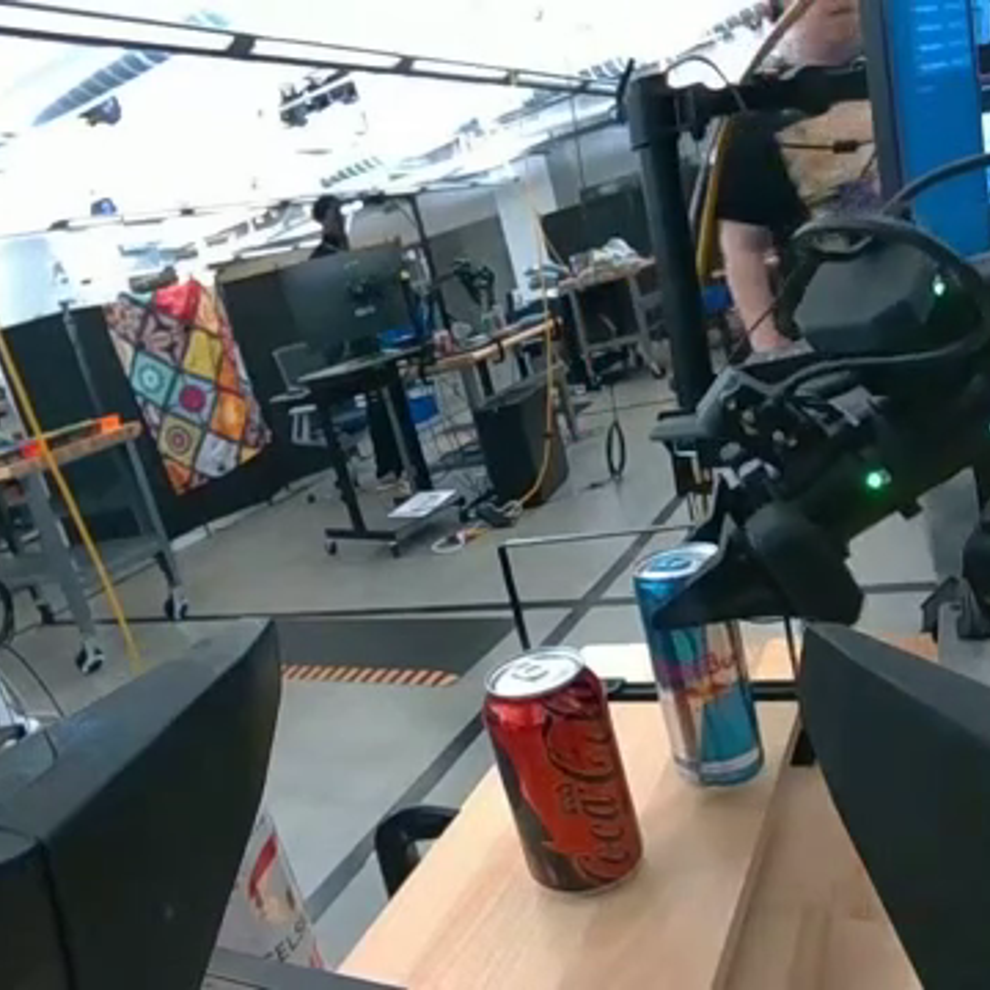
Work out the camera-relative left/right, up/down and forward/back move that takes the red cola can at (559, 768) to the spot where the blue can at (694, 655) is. 3.3 in right, 1.9 in up, 2.1 in forward
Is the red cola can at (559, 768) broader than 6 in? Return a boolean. false
